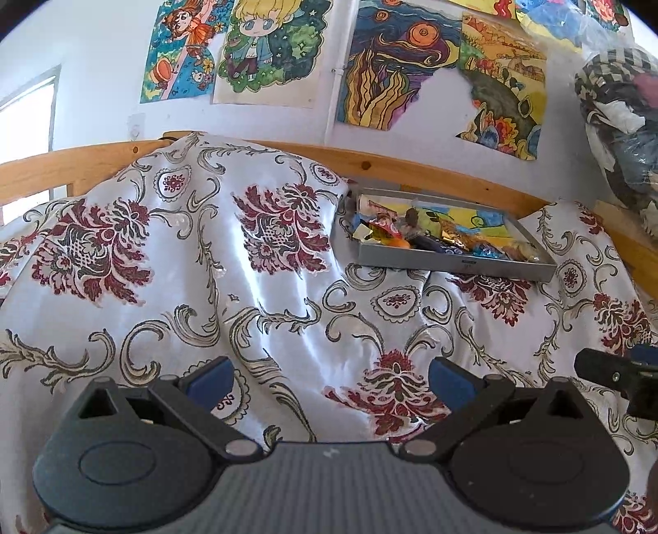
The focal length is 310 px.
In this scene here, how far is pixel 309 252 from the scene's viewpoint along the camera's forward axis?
423 millimetres

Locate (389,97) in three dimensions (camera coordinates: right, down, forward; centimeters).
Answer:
(13.3, -43.4, 59.7)

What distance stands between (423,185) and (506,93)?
356mm

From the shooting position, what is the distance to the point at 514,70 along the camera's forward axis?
1.700 ft

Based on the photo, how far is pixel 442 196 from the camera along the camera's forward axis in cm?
62.2

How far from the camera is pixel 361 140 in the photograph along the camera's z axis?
64.7 centimetres

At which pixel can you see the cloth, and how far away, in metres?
(206, 267), 0.322 metres

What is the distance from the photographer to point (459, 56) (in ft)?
1.73

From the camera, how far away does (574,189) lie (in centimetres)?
62.6

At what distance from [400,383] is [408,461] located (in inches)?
10.18

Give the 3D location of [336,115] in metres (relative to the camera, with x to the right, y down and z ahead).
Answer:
(0.012, -0.391, 0.623)

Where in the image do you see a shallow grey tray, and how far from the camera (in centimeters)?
[452, 265], 43.1 centimeters

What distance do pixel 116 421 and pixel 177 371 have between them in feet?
0.63

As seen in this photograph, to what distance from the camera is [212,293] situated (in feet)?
0.99

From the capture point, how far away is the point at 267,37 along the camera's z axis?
54.2cm

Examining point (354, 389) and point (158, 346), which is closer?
point (158, 346)

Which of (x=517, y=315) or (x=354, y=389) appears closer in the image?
(x=354, y=389)

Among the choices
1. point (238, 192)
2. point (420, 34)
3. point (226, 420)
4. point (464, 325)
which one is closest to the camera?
point (226, 420)

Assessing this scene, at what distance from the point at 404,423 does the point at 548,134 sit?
31.98 inches
